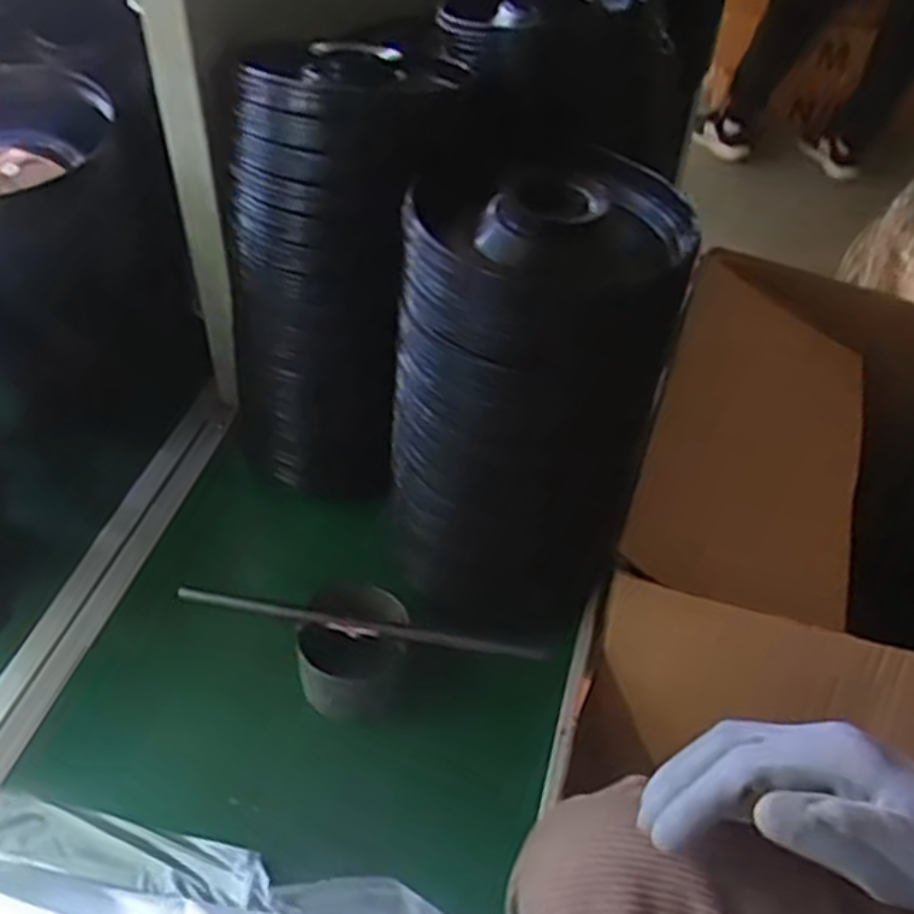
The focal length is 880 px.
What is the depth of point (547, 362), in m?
0.50
